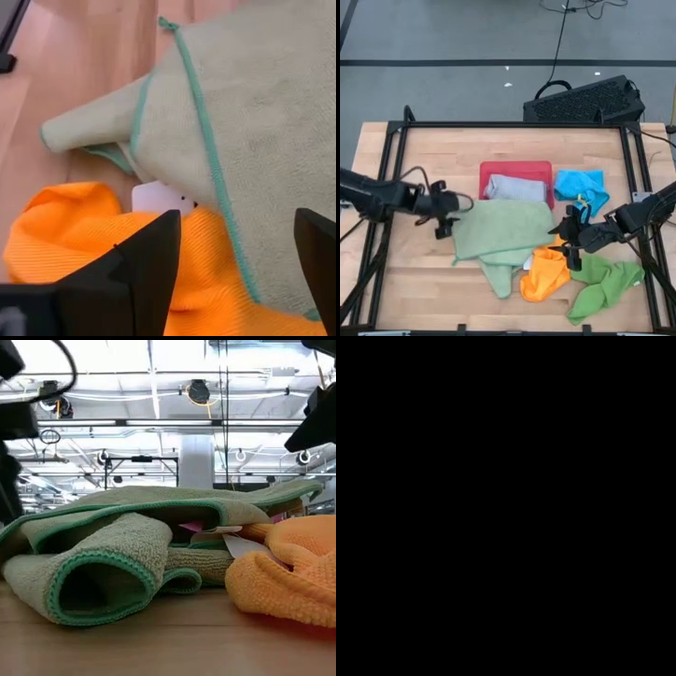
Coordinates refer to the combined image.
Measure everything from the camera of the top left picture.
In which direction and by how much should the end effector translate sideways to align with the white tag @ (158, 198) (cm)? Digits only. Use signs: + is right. -4.7
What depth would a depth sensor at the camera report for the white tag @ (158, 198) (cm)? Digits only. 21.8
